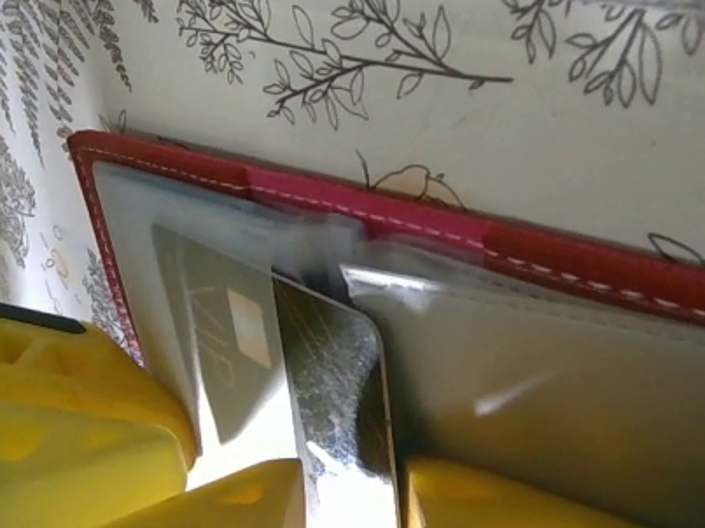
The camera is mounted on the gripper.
What's the camera's distance to the spot at pixel [63, 373]?

approx. 14.1 cm

the camera and the spot at pixel [614, 451] less than 3 cm apart?

no

Any idea how far the spot at pixel [63, 373] is from the spot at pixel [238, 308]?

approx. 5.6 cm

Find the distance between the spot at pixel [345, 147] and the spot at pixel [660, 287].

approx. 4.2 cm

Give the depth of the spot at pixel [2, 509] relative to the camera.

approx. 10.5 cm

the spot at pixel [345, 147] or the spot at pixel [660, 287] nearer to camera

the spot at pixel [660, 287]

